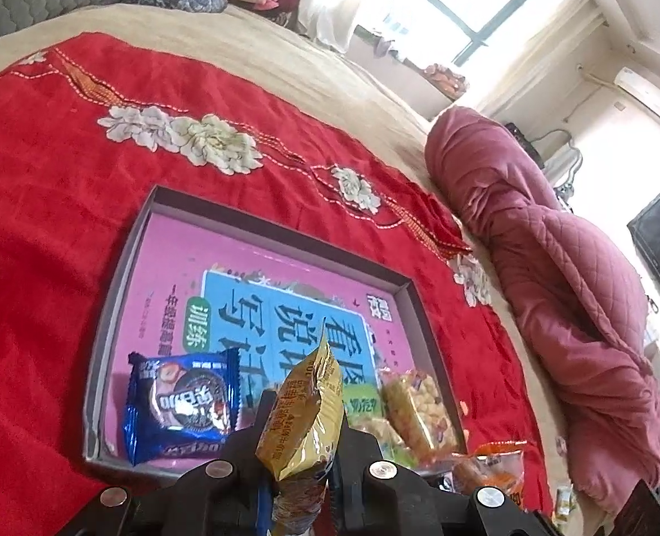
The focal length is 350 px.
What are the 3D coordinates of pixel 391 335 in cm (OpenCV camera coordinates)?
(6.6, 7.1, 36.1)

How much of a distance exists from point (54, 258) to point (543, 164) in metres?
3.710

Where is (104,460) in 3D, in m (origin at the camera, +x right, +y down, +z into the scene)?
(-0.104, 0.086, 0.117)

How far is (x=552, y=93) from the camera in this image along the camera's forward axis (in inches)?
96.94

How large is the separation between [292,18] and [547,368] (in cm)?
244.7

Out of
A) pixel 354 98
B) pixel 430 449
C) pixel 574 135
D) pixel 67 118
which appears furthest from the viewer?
pixel 574 135

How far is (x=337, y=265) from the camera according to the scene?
0.369 m

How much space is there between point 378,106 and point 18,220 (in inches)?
45.61

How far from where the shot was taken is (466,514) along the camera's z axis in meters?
0.060

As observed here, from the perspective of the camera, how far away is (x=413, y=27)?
2809mm

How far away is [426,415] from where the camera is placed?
0.875 ft

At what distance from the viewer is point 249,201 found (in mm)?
360

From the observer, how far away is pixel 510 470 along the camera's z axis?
7.22 inches

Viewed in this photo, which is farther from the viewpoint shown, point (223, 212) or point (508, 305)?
point (508, 305)

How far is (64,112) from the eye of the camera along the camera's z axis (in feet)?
0.896

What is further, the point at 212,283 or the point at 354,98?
the point at 354,98

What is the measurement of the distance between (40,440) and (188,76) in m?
0.532

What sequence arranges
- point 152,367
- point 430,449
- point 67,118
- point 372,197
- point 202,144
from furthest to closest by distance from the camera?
point 372,197 > point 202,144 > point 67,118 > point 430,449 > point 152,367

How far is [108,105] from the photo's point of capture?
32.5cm

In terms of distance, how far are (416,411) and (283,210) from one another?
0.253 meters

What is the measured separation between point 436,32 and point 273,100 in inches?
130.25

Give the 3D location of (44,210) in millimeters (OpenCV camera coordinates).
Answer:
(-211, -52, 194)

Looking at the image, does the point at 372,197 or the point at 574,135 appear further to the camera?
the point at 574,135
